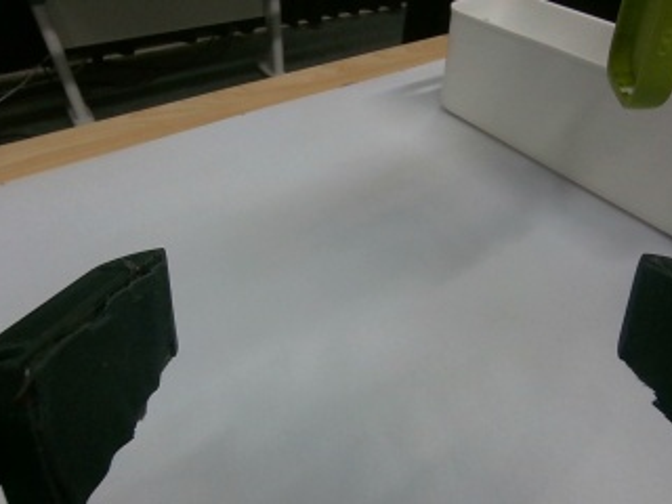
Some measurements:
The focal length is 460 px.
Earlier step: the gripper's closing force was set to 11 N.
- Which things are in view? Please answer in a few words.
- Gripper jaws, container, green object, table
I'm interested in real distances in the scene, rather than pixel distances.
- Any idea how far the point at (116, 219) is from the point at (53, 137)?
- about 7.0 inches
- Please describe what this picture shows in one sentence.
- Two dark gripper jaws are held over a pale, wood-edged table, with a white container and part of a green object at the upper right.
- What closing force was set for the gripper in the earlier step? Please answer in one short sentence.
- The closing force was set to 11 N.
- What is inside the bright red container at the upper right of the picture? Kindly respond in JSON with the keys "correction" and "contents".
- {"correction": "The container is white, not bright red.", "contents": "No contents are visible from this angle."}
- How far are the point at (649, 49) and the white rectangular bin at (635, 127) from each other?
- about 6.4 inches
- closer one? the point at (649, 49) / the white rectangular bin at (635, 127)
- the point at (649, 49)
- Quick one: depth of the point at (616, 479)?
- about 8.0 inches
